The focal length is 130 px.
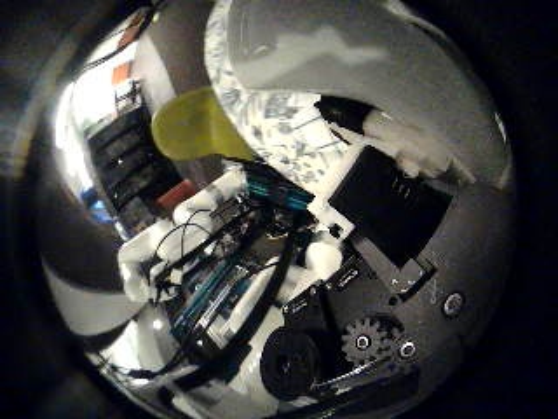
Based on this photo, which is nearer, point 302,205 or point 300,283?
point 300,283

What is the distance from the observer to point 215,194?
49.2cm

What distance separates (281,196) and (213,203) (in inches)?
10.73

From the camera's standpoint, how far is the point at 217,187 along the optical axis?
1.657 ft

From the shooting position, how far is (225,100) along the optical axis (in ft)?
1.011

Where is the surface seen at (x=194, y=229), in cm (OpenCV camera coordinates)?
(-25.2, 7.1, 36.0)

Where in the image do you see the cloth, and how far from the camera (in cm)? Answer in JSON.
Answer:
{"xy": [279, 123], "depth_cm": 29.2}

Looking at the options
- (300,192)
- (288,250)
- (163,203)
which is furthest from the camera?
(163,203)

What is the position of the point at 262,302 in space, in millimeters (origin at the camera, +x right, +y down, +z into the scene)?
(-26, 168, 199)

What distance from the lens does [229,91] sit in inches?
11.23

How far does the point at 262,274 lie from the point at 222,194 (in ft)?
1.220

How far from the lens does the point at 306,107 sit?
0.691ft

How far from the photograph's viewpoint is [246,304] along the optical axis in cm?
21.3

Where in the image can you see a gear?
(349, 332)

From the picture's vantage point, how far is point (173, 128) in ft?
1.997

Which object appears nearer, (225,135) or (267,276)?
(267,276)

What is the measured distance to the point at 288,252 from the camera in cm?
30.9

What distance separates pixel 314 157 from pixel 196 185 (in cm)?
304.1

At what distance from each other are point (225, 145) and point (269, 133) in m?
0.740
